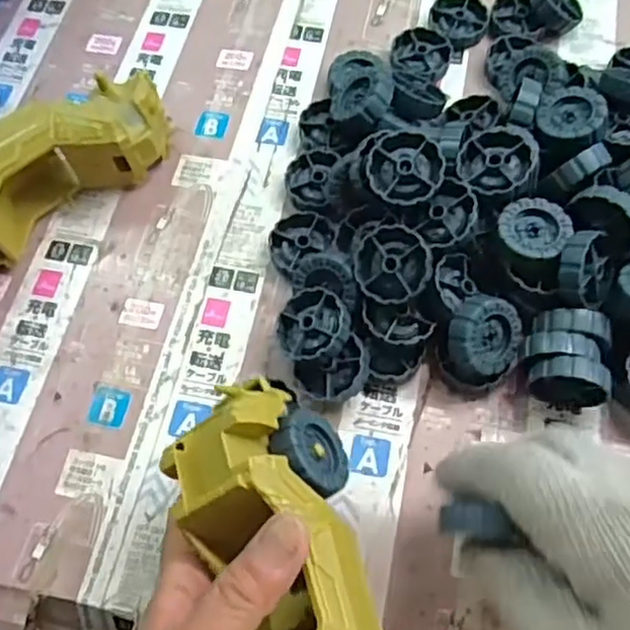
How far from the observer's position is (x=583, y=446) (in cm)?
27.5

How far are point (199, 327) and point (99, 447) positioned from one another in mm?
82

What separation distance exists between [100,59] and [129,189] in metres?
0.115

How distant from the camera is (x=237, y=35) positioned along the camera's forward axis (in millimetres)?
474

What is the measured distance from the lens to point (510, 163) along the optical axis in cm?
36.4

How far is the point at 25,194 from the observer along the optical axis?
1.385 feet

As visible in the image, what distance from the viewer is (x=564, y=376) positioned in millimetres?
334

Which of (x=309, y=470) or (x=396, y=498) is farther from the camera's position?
(x=396, y=498)

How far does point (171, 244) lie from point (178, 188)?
0.128 ft

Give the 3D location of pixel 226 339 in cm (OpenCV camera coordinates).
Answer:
(-4.9, 1.4, 38.5)

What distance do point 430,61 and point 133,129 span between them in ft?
0.643

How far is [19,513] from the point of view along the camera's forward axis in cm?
35.4

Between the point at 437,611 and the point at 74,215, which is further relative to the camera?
the point at 74,215

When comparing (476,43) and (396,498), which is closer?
(396,498)

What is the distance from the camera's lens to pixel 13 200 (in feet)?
1.376

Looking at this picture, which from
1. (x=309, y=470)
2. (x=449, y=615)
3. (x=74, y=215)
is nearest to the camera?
(x=309, y=470)

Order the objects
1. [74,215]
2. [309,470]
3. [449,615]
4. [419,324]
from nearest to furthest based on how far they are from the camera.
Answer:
1. [309,470]
2. [449,615]
3. [419,324]
4. [74,215]

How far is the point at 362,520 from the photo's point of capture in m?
0.344

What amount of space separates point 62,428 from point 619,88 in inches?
14.57

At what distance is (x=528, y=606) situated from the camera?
251 mm

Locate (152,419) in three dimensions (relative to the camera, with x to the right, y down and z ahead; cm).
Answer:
(-8.6, 5.5, 36.8)

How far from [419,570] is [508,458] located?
0.326 feet

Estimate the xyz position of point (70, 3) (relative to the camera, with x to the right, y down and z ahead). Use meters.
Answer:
(-0.178, -0.227, 0.507)
